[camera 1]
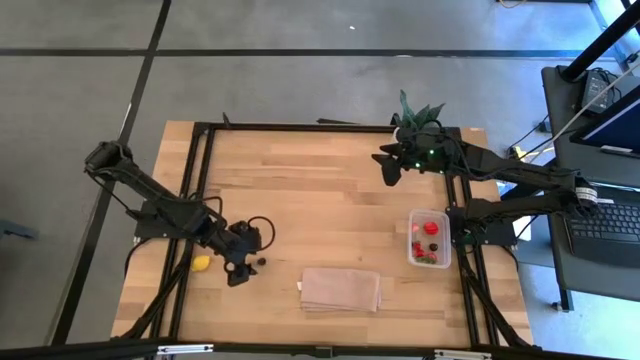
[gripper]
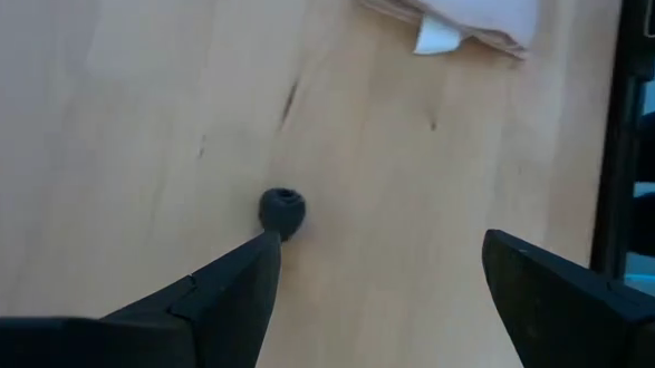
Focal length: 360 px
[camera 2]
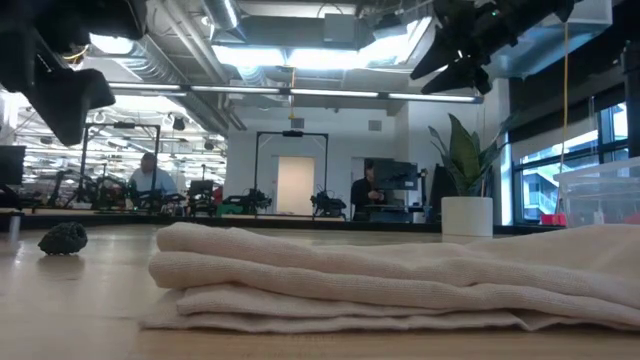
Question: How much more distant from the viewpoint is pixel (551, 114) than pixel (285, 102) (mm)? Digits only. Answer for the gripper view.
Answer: 56

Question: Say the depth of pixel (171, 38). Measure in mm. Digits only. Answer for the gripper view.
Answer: 183

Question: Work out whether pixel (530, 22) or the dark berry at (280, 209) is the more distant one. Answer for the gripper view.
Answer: pixel (530, 22)

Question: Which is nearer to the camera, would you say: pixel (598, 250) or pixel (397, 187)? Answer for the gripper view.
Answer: pixel (397, 187)

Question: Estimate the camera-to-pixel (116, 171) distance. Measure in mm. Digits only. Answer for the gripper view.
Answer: 174

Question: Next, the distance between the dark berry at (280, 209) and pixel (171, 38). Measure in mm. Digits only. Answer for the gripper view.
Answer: 102

